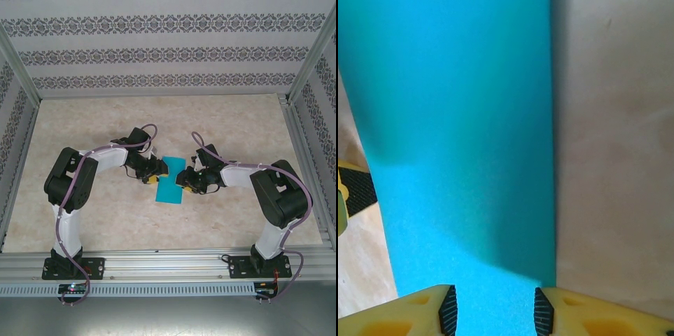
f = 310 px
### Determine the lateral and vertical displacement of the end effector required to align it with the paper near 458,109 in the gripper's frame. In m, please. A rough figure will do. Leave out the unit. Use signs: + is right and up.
(-0.01, 0.05)

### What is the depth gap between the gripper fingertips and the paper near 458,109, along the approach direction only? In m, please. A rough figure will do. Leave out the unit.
0.02

